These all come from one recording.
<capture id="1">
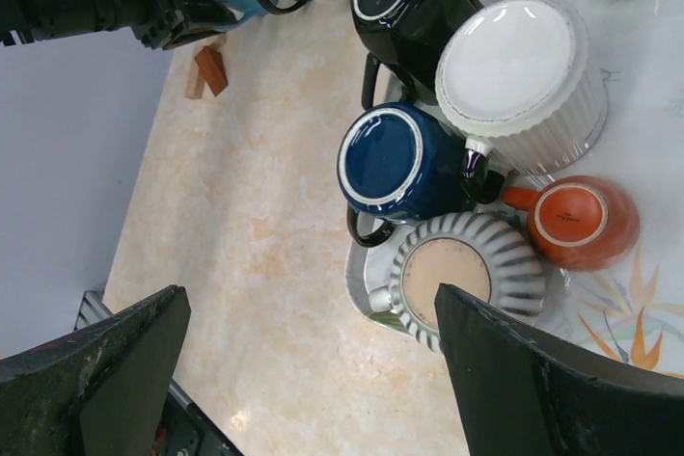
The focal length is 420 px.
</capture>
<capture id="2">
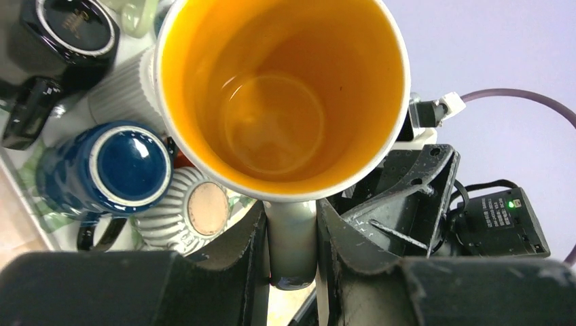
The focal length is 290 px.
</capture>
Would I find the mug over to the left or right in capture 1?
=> Right.
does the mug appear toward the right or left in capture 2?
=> Left.
